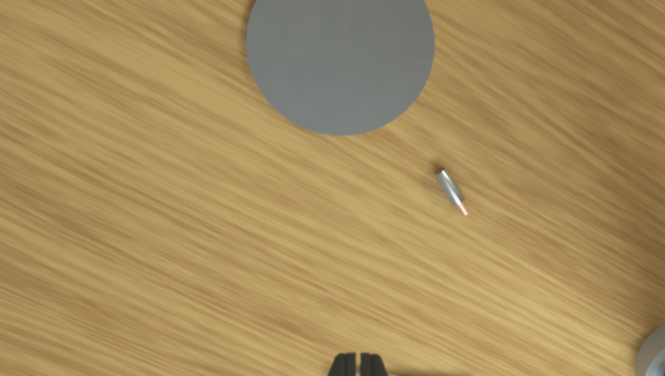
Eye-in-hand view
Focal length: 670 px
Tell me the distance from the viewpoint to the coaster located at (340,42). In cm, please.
Around 36.6 centimetres
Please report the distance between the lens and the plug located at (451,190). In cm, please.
Around 39.9 centimetres
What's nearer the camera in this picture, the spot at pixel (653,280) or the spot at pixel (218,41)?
The spot at pixel (218,41)
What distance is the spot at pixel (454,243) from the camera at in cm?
Around 42.9 centimetres
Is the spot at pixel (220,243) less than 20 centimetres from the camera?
No
